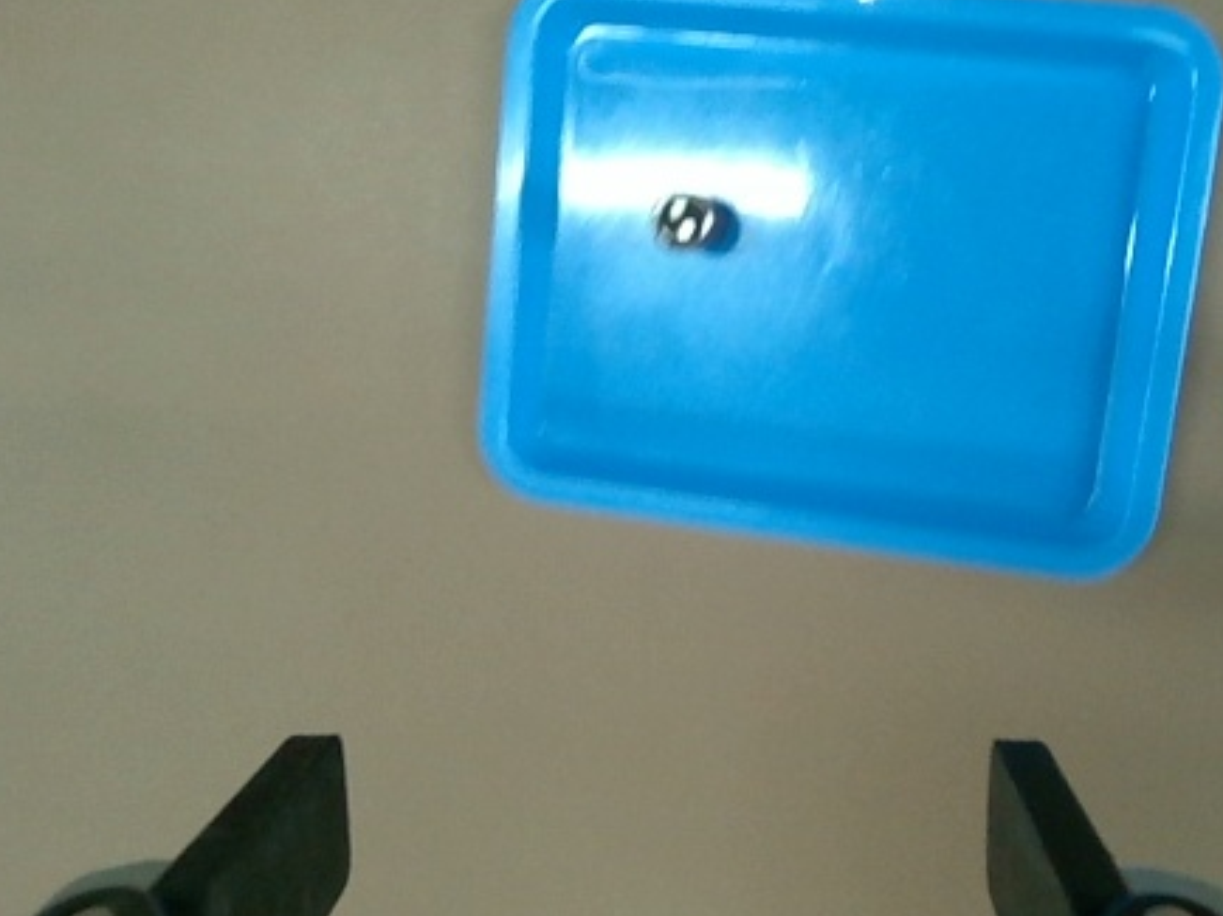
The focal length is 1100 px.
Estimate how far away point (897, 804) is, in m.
0.57
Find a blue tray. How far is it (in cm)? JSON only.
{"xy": [953, 348], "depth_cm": 54.2}
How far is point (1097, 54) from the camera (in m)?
0.50
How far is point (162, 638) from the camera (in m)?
0.63
